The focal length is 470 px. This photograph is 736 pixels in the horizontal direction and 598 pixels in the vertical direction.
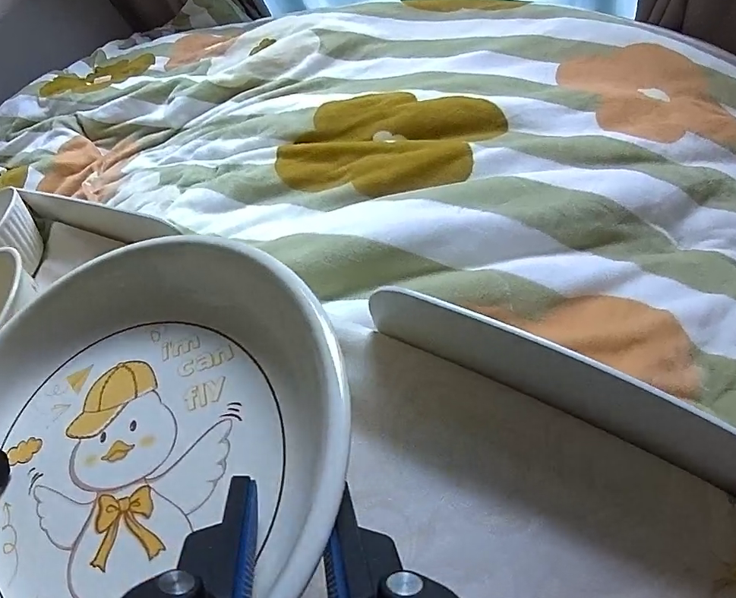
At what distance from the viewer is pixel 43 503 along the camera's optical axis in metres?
0.126

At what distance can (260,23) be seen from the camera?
102.9 cm

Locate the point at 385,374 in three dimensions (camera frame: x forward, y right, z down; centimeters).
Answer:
(17.0, 0.7, 2.7)

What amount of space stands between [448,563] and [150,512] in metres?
0.098

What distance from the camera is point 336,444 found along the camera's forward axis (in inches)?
4.00

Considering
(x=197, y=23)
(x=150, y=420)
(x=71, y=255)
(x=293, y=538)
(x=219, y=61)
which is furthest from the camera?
(x=197, y=23)

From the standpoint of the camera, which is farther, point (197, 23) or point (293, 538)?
point (197, 23)

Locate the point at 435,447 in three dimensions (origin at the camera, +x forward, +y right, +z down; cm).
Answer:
(15.3, 2.4, 5.0)

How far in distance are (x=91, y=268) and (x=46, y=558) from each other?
0.117m

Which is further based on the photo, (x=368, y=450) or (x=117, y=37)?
(x=117, y=37)

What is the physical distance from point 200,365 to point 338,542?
0.090 metres

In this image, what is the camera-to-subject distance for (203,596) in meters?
0.066

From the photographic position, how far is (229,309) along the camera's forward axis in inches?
6.30

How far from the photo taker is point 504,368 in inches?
5.90

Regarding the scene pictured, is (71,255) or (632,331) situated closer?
(71,255)

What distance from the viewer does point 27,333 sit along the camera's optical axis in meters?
0.162

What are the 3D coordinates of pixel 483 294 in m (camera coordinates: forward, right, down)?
(0.407, 0.103, -0.006)

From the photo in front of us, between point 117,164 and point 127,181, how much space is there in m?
0.106

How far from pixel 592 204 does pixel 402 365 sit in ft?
1.211

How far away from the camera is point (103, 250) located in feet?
0.866

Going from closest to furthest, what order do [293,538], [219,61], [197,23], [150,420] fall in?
[293,538] → [150,420] → [219,61] → [197,23]

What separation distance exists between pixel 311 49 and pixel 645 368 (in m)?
0.746

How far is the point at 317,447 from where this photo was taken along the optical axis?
11.0cm
